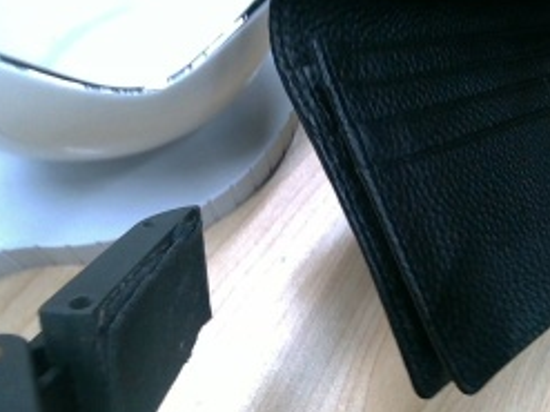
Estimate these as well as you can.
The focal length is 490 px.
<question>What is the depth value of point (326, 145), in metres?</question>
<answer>0.113 meters.</answer>
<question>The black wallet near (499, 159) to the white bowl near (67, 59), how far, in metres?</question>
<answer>0.176 meters.</answer>
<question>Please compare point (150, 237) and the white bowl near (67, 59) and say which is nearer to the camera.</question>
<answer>Point (150, 237).</answer>
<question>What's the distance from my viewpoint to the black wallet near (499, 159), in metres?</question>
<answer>0.132 meters.</answer>
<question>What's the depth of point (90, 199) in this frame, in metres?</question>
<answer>0.186 meters.</answer>
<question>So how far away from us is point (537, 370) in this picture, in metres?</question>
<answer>0.159 meters.</answer>
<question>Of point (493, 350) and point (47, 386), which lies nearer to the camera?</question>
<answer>Point (47, 386).</answer>
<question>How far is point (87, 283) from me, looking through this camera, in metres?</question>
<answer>0.074 meters.</answer>
